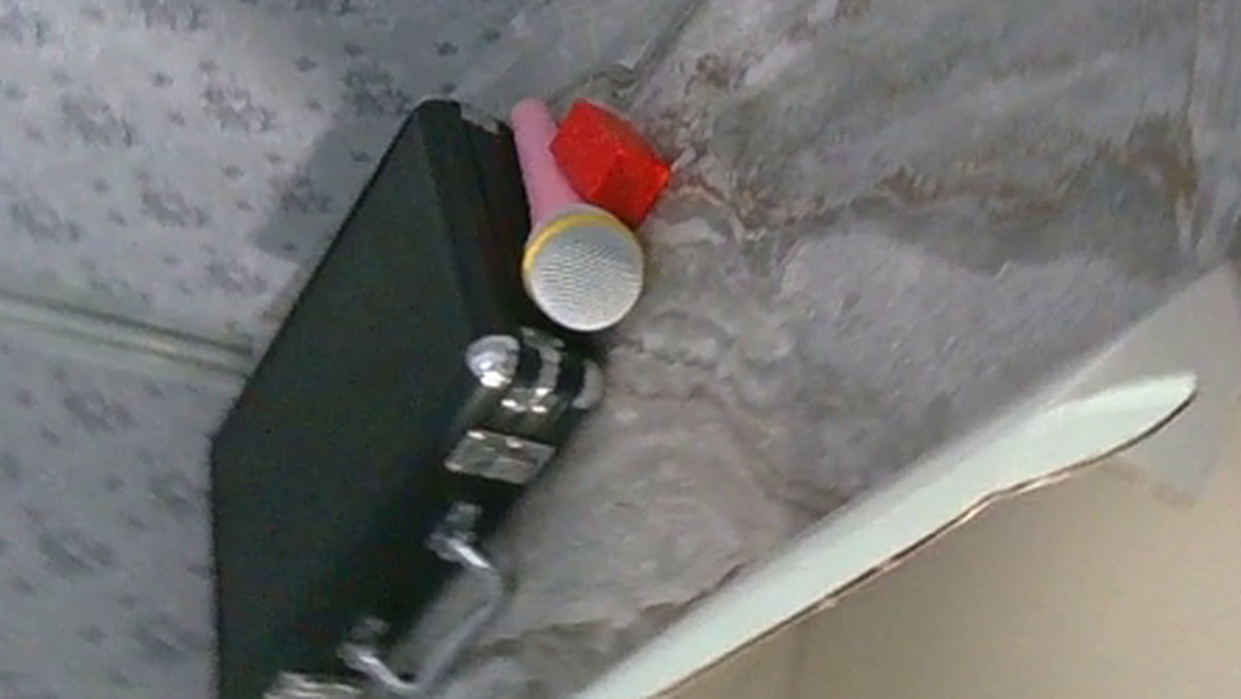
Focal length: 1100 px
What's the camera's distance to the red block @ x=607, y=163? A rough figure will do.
Roughly 48 cm

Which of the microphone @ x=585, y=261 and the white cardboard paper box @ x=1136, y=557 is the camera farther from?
The microphone

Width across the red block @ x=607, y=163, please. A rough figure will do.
Roughly 4 cm

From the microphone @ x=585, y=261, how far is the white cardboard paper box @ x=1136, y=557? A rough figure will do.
Roughly 26 cm

